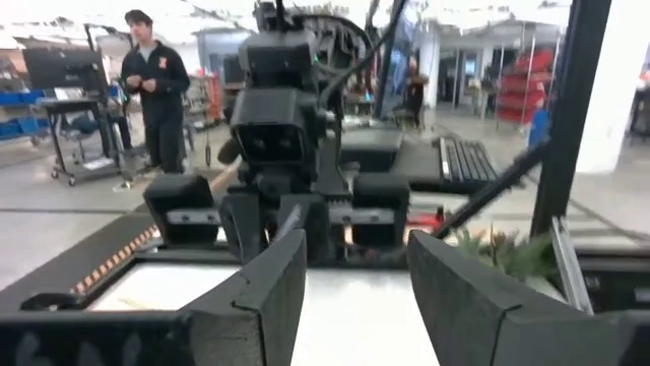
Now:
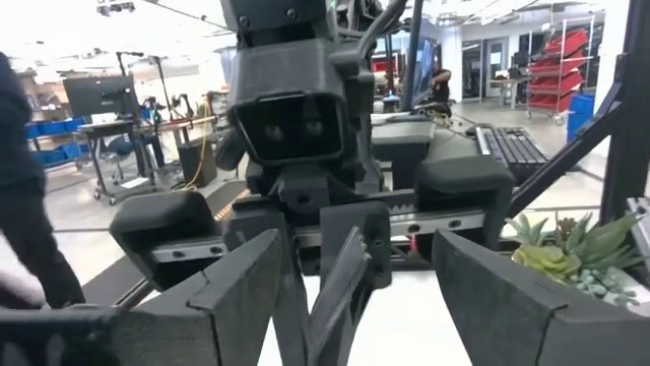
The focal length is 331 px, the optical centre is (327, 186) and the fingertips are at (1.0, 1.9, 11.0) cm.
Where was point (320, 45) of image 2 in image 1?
[294, 92]
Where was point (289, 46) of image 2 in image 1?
[275, 91]
